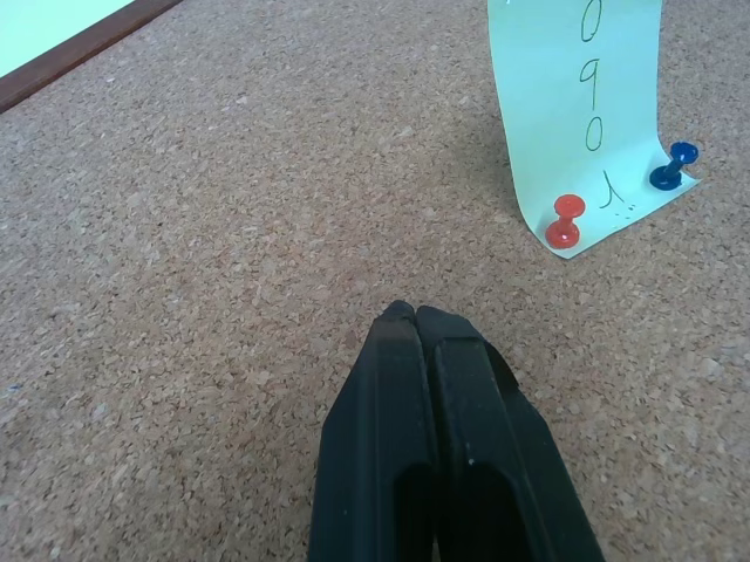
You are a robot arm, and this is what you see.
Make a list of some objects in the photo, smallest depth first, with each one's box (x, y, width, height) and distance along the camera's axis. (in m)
- light green paper note: [489, 0, 208, 258], 0.113 m
- red push pin: [545, 194, 41, 55], 0.115 m
- blue push pin: [649, 142, 49, 49], 0.126 m

